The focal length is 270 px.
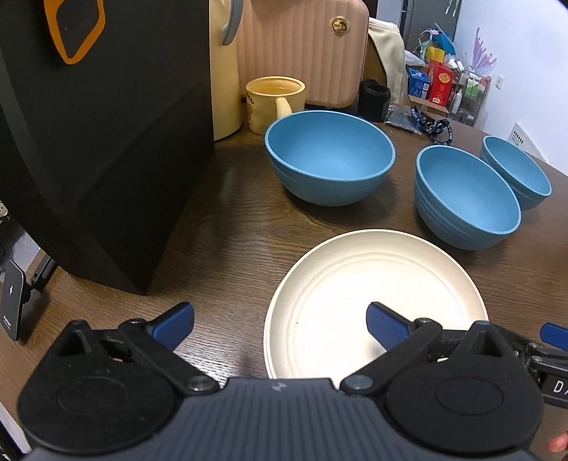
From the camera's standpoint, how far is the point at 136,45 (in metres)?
0.149

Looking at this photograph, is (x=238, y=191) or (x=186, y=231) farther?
(x=238, y=191)

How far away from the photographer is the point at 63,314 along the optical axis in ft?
0.701

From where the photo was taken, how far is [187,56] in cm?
22.5

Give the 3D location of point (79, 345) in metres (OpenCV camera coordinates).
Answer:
(-0.073, 0.041, 0.070)

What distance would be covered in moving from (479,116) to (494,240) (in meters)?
1.987

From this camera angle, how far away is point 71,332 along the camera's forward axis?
0.225 ft

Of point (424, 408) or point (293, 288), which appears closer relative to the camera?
point (424, 408)

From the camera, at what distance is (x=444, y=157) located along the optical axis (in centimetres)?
29.9

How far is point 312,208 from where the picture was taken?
31.3 cm

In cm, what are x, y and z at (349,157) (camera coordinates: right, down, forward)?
(8.5, -9.5, 33.6)

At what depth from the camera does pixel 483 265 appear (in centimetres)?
26.3

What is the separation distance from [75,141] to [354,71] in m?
0.431

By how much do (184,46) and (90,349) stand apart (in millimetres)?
271

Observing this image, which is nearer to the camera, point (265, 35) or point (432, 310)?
point (432, 310)

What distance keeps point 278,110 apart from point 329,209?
0.516ft

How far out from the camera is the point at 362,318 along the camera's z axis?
0.220 metres

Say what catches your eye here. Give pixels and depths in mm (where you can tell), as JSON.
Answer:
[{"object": "brown wooden table", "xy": [239, 221], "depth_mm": 299}, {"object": "yellow mug", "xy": [271, 102], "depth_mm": 360}, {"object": "pink suitcase", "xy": [300, 51], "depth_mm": 390}, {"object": "large black box", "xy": [94, 134], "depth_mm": 142}, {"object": "cream plate", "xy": [376, 301]}, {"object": "yellow jug", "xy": [226, 69], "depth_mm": 329}]
